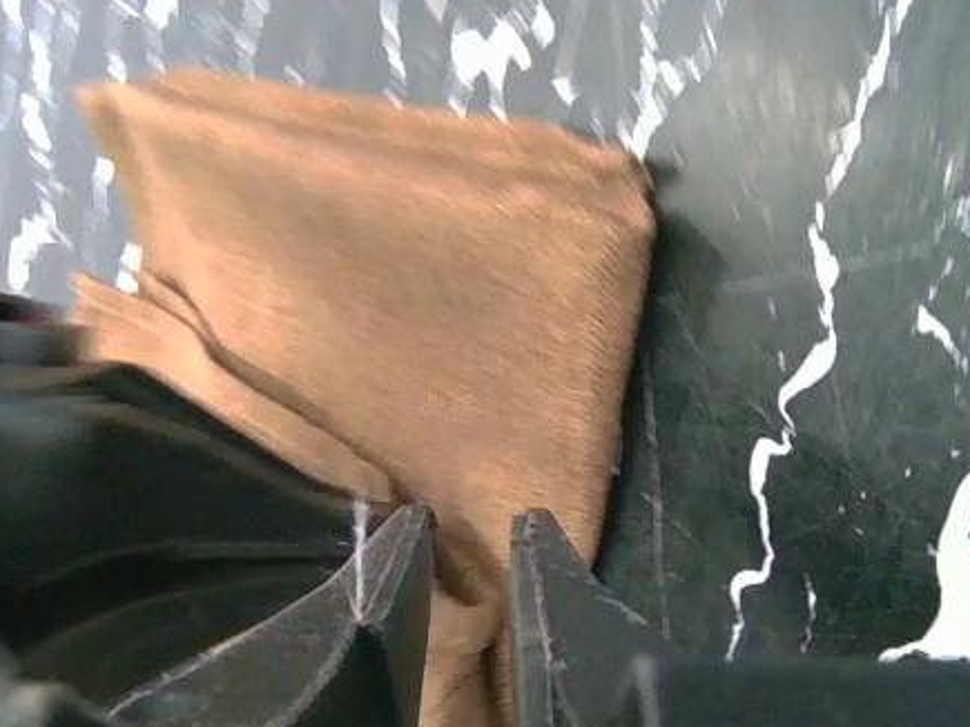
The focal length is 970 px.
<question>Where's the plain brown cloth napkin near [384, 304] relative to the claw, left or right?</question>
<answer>Relative to the gripper, the plain brown cloth napkin is on the left.</answer>
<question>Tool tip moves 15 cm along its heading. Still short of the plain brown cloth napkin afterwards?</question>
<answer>No.</answer>
